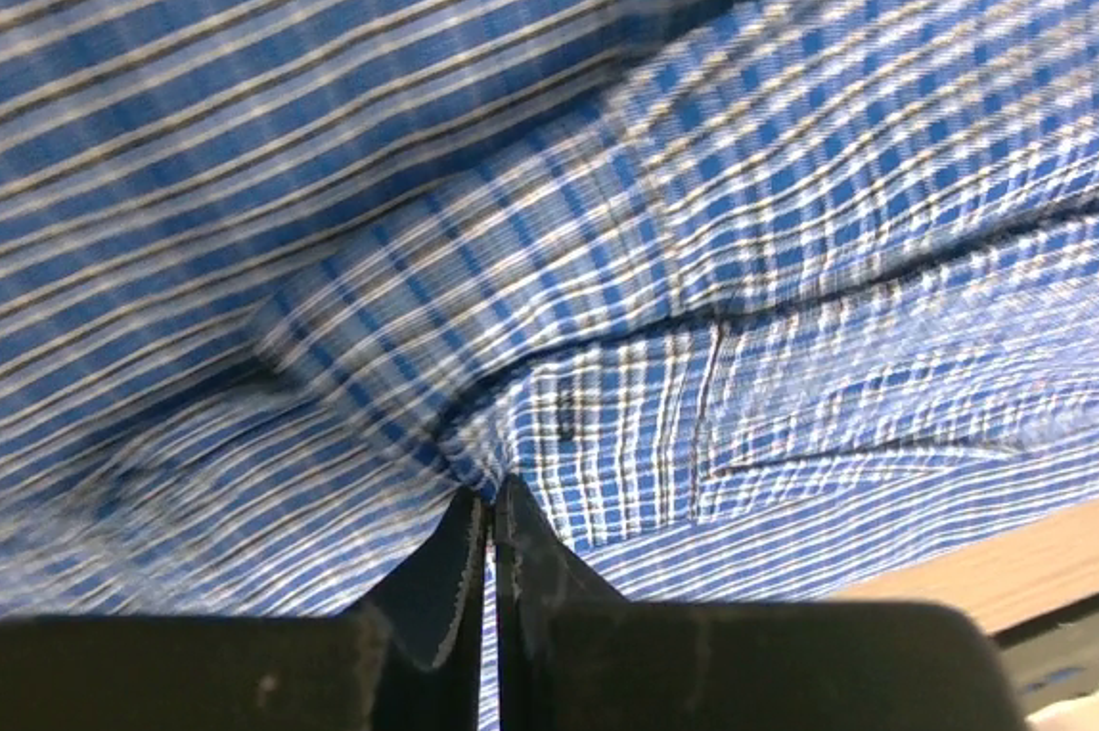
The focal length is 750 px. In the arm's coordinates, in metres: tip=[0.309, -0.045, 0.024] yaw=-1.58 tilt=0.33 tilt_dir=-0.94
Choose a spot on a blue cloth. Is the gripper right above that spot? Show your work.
Blue cloth: at (713, 234)
Going straight down, the gripper lands at: (496, 488)
Gap right in the image ≈ 0.032 m
Gap up in the image ≈ 0.055 m
Image right, in the arm's axes = (cos(yaw), sin(yaw)) = (cos(-1.58), sin(-1.58)) = (-0.009, -1.000)
Image up, in the arm's axes = (-sin(yaw), cos(yaw)) = (1.000, -0.009)
Move = gap right × image right + gap up × image up = 0.032 × (-0.009, -1.000) + 0.055 × (1.000, -0.009) = (0.055, -0.032) m
Target = tip + move = (0.309, -0.045) + (0.055, -0.032) = (0.364, -0.077) m
Length of the move = √(0.055² + (-0.032)²) = 0.064 m
Lined up (within 0.02 m)? 0.064 ≥ 0.02, so no
